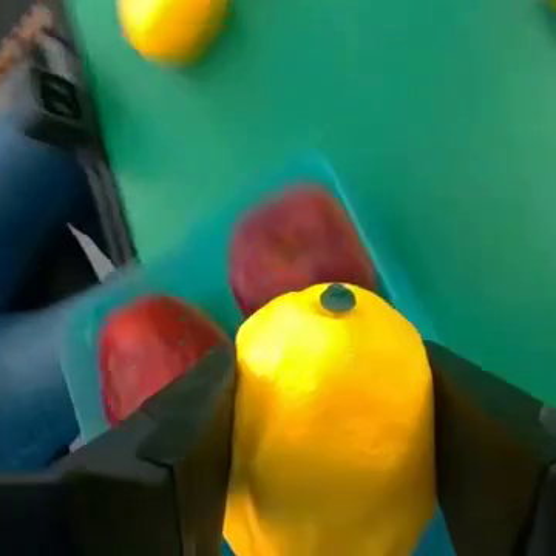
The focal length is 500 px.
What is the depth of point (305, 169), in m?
0.279
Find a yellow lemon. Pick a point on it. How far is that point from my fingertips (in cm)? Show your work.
Where the fingertips would meet: pixel (334, 364), depth ≈ 10.9 cm
Yellow lemon: pixel (169, 25), depth ≈ 30.2 cm
Forward = object depth - fingertip depth = 30.2 - 10.9 = 19.3 cm
Right of the fingertips ≈ -8.1 cm
Down from the fingertips ≈ -17.2 cm
Straight-line distance = sqrt(forward^2 + right^2 + down^2) = sqrt(19.3^2 + (-8.1)^2 + (-17.2)^2) = 27.1 cm
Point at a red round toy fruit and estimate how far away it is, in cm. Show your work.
Position in the image: (158, 337)
Opposite edges: (100, 379), (197, 310)
Span in the image = sqrt((197 - 100)^2 + (379 - 310)^2) = 119 px
True span ≈ 6.0 cm
Depth = focal length * true span / span in the image = 500 * 6.0 / 119 = 25.2 cm
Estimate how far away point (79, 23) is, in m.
0.395
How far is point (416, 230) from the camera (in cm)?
25.2
